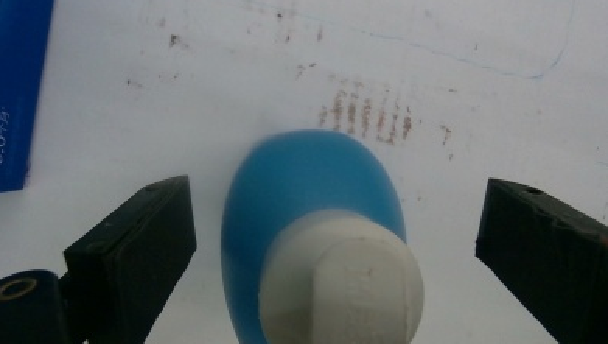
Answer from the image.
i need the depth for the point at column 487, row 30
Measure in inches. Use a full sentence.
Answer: The distance from the camera to the point at column 487, row 30 is 10.4 in.
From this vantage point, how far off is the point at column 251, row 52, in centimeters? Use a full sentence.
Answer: Looking through the camera, the point at column 251, row 52 is about 24.1 cm away.
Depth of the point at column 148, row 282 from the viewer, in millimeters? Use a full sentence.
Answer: The point at column 148, row 282 appears at a camera distance of 74 mm.
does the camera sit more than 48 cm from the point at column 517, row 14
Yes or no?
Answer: No.
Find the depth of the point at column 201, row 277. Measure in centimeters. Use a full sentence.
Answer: The camera is separated from the point at column 201, row 277 by 24.7 cm.
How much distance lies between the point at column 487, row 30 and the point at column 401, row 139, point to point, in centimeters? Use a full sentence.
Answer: The straight-line distance between the point at column 487, row 30 and the point at column 401, row 139 is 11.1 cm.
